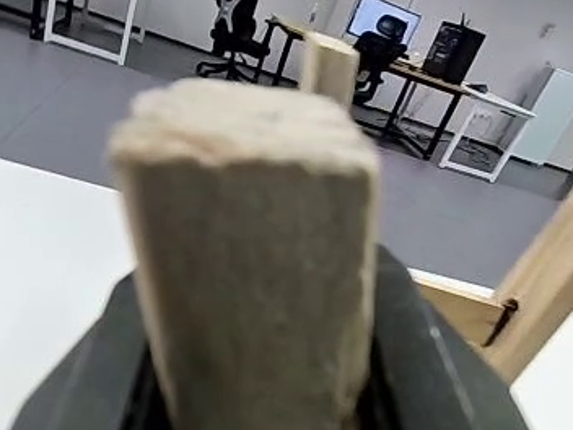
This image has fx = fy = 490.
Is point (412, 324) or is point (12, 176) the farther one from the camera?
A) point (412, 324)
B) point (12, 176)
B
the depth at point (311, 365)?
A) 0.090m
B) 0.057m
B
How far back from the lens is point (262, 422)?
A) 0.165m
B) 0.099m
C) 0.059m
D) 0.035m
C
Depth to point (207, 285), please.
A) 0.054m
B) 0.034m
A
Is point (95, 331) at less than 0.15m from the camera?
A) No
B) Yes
B
